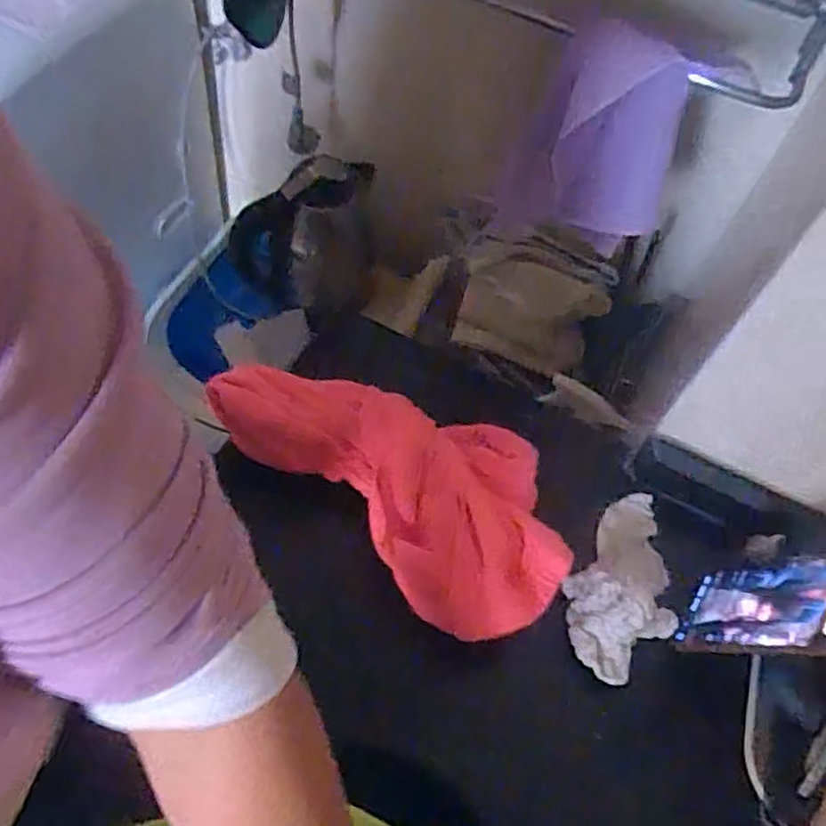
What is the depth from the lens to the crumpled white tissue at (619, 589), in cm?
52.1
